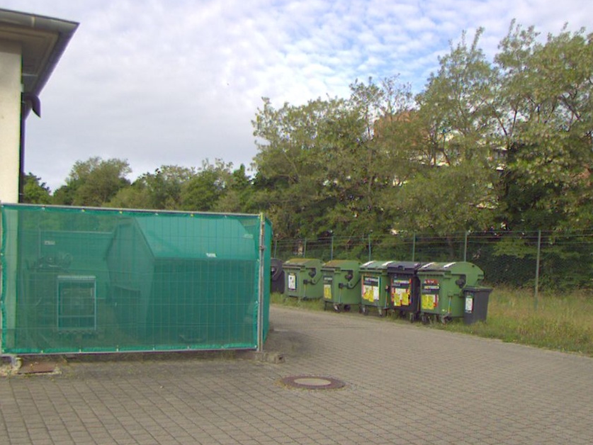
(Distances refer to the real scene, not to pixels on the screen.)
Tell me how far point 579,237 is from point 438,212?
6992 millimetres

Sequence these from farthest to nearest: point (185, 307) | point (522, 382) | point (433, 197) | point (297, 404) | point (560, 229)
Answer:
point (433, 197) → point (560, 229) → point (185, 307) → point (522, 382) → point (297, 404)

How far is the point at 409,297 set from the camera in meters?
17.1

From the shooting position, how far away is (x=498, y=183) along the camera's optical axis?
40.5 metres

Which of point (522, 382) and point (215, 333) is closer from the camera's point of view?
point (522, 382)

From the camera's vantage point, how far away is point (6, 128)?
861 centimetres

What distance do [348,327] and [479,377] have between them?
4884 millimetres

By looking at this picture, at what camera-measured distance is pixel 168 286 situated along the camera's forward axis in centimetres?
954

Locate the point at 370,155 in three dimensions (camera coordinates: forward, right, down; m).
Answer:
(54.37, 5.66, -4.83)

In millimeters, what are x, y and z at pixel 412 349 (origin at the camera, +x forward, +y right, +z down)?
(10823, 1805, 1916)

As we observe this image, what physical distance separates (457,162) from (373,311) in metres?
20.3

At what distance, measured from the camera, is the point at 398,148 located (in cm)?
4583

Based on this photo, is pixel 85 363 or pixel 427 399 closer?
pixel 427 399

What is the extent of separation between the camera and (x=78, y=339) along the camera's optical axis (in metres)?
10.4

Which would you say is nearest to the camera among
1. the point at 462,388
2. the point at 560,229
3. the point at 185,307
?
the point at 462,388

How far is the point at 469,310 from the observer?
15.3 m

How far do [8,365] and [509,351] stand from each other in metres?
7.49

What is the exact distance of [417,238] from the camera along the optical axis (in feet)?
155

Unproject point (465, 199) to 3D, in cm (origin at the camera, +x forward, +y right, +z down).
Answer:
(3746, 885, -109)

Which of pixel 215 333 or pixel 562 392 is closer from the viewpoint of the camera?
pixel 562 392

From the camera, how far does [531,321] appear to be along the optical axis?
14453 millimetres

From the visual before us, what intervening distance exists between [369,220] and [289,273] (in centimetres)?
3058

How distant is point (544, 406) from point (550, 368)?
2528 mm
